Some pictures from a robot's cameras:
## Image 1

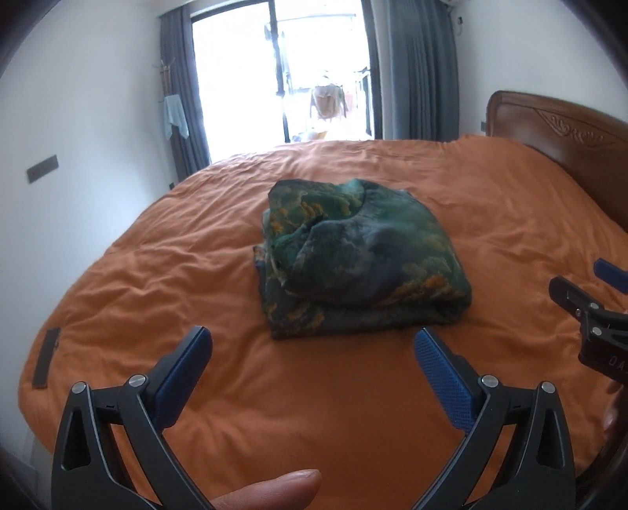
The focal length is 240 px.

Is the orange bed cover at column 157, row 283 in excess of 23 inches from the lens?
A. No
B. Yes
A
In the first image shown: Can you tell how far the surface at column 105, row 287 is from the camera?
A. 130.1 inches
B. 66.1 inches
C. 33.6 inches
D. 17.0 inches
D
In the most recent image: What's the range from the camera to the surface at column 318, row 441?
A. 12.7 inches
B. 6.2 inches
B
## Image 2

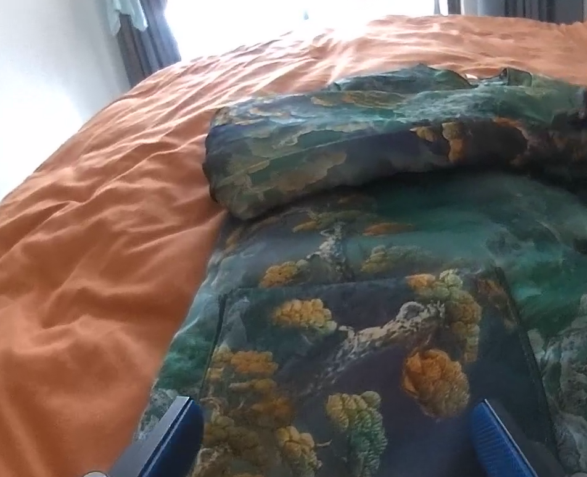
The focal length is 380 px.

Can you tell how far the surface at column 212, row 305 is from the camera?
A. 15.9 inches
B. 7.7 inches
B
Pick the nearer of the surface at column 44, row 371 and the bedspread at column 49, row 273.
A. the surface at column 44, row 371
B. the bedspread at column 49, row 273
A
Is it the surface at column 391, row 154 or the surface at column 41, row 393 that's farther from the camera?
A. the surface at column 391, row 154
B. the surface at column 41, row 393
A
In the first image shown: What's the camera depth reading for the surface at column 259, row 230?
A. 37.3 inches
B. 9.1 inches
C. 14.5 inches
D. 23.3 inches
D
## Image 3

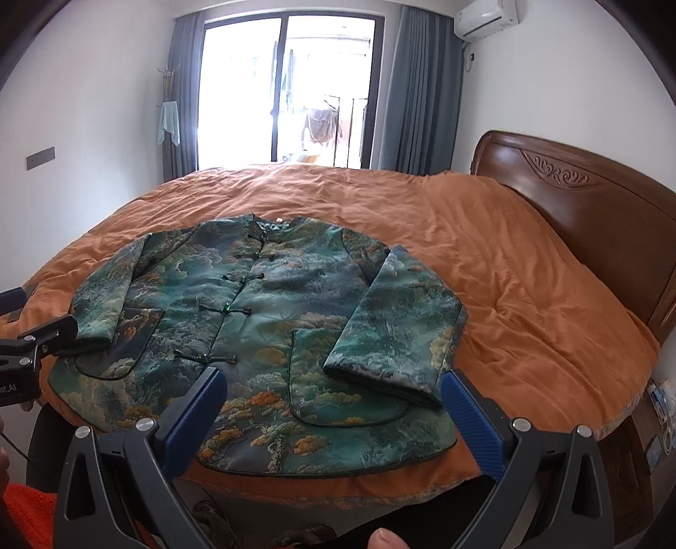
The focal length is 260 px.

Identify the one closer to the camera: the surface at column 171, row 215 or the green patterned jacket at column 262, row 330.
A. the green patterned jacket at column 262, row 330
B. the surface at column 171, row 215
A
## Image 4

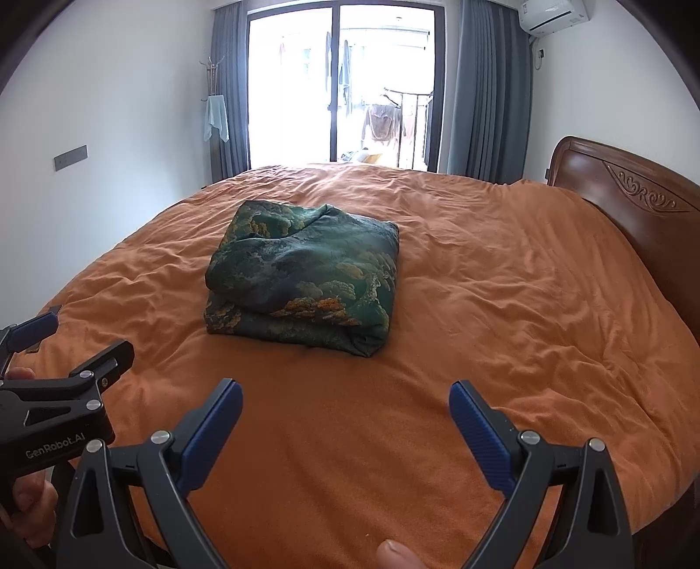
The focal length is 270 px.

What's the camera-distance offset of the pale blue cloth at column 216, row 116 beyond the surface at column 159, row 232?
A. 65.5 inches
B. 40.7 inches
B
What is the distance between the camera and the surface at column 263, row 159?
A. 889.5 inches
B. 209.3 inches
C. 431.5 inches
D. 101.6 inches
D
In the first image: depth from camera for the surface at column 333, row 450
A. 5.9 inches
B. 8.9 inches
A
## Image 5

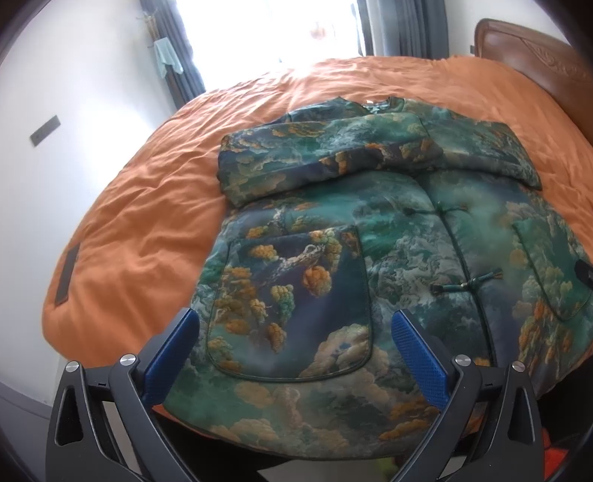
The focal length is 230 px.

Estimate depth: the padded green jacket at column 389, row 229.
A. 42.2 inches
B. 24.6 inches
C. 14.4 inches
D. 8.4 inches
D
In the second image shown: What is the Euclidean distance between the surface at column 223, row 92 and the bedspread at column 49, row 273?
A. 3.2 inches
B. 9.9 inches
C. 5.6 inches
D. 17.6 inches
D
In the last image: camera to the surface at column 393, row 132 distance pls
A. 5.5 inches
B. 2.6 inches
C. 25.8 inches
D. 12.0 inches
D
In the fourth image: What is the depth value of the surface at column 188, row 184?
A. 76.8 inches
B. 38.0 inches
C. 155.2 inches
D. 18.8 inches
A
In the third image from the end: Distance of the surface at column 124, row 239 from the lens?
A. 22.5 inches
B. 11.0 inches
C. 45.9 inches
A
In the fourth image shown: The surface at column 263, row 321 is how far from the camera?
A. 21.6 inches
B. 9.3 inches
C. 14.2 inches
C
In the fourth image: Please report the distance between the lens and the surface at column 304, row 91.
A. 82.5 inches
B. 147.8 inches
A
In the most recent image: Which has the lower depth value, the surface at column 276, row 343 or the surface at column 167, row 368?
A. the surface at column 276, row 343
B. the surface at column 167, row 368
B
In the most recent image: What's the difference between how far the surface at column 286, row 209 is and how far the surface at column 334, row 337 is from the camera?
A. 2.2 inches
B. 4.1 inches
B
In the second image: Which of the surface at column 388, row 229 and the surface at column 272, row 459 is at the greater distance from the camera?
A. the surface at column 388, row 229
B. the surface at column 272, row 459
A
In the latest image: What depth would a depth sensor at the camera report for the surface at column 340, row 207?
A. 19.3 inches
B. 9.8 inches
B
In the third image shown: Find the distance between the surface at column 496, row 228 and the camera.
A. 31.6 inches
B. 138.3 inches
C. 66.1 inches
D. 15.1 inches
A
